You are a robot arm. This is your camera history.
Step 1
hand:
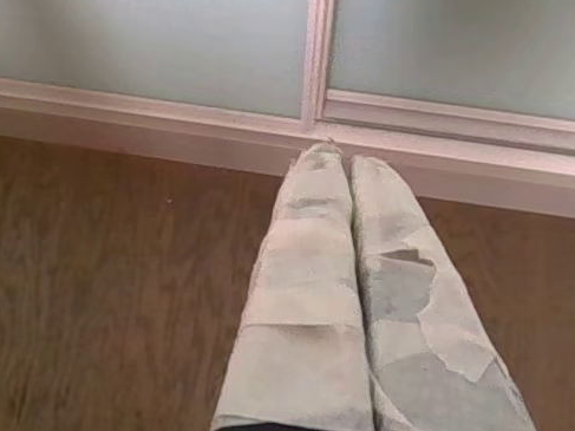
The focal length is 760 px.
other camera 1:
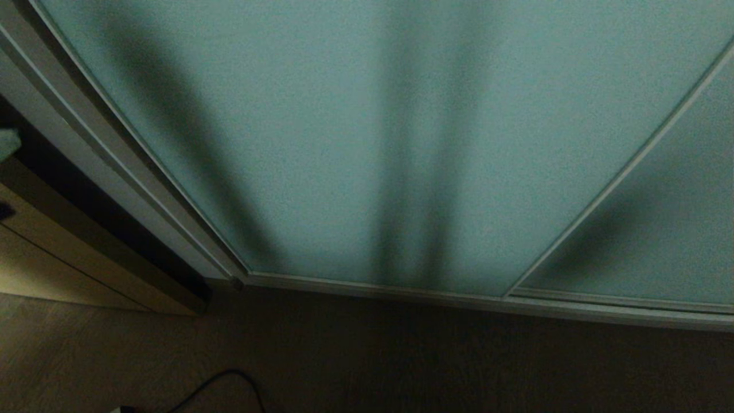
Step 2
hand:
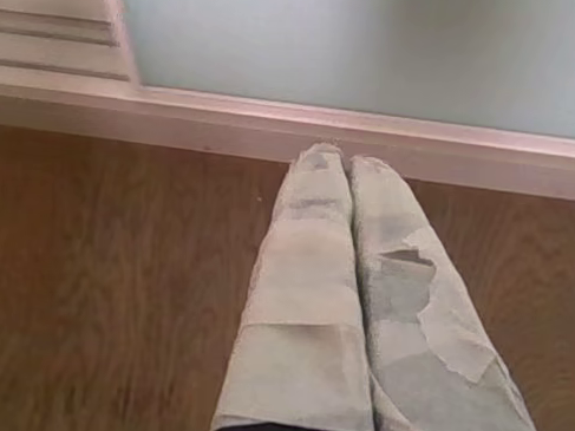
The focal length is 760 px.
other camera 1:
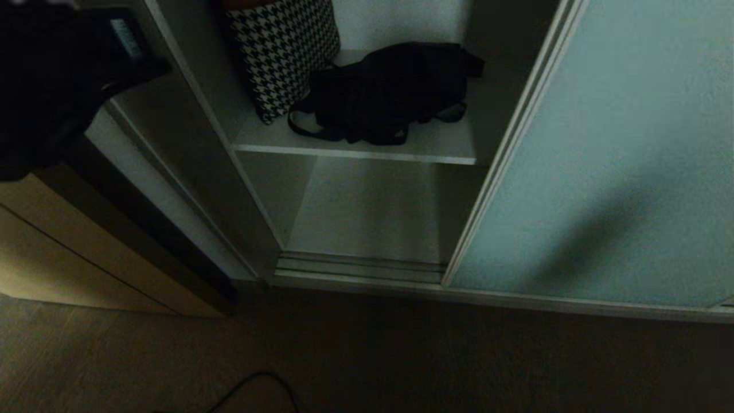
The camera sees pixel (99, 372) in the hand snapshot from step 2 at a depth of 0.69 metres.
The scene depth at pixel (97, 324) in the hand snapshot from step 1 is 0.71 metres.
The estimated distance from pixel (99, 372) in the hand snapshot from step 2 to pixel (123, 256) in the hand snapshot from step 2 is 0.11 metres.
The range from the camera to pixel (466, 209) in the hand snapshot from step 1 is 0.77 metres.
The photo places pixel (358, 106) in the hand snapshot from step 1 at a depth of 0.68 metres.
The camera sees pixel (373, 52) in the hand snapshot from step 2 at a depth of 0.63 metres.
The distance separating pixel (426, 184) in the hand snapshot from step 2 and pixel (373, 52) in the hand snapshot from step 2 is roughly 0.19 metres.
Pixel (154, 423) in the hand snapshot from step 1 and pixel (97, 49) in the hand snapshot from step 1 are 0.33 metres apart.
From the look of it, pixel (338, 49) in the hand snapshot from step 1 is 0.61 metres from the camera.
